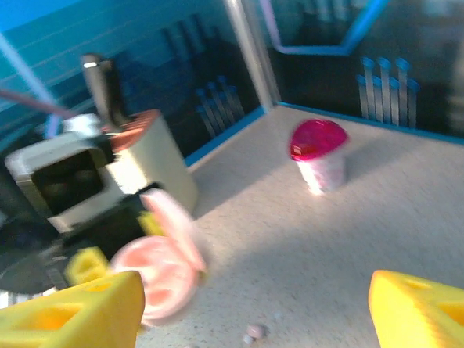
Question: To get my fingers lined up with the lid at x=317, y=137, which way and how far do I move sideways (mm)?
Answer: That's 102 millimeters right.

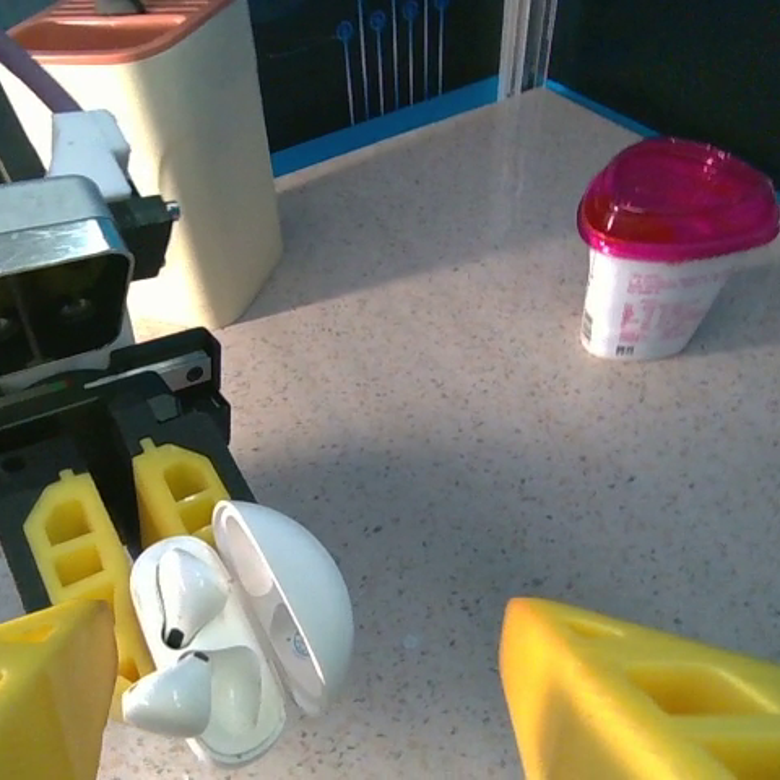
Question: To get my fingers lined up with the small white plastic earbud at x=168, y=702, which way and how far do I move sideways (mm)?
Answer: That's 25 millimeters left.

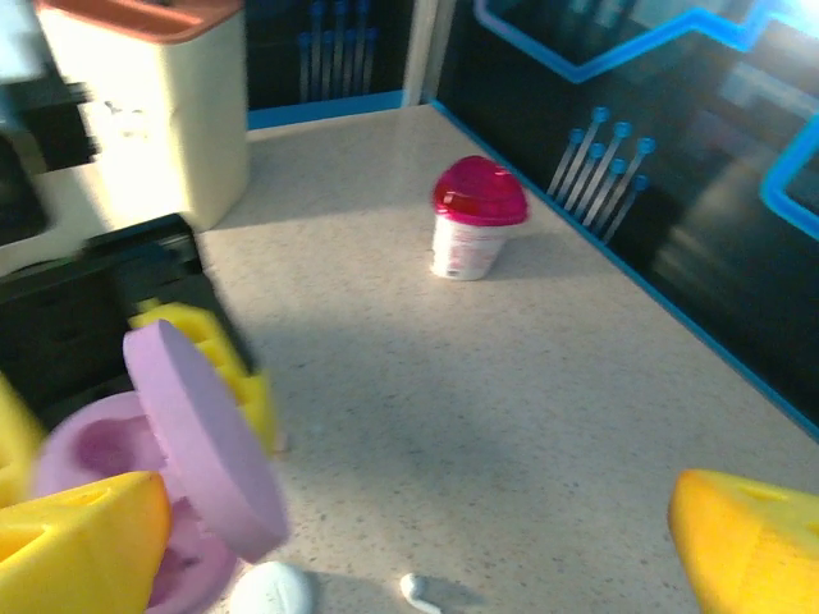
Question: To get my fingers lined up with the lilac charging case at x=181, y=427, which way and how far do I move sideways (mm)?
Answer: That's 45 millimeters left.

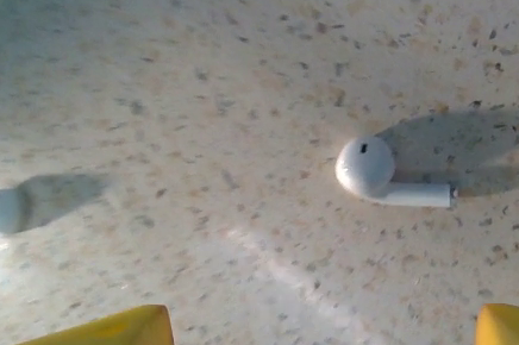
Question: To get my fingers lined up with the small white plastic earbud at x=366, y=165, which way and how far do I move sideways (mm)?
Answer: That's 12 millimeters right.

